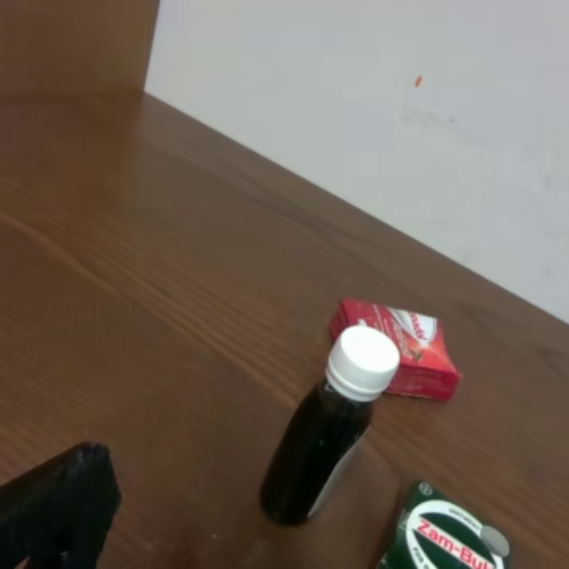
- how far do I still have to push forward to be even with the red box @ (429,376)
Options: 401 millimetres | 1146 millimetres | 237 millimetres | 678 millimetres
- 237 millimetres
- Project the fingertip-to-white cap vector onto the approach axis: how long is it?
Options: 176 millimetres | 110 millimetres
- 110 millimetres
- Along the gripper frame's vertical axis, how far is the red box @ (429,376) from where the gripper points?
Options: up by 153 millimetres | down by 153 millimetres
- down by 153 millimetres
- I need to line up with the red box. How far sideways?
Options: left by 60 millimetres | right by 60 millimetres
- right by 60 millimetres
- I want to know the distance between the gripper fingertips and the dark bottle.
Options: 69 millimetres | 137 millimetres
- 137 millimetres
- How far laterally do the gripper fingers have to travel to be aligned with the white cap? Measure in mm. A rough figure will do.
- right by 7 millimetres
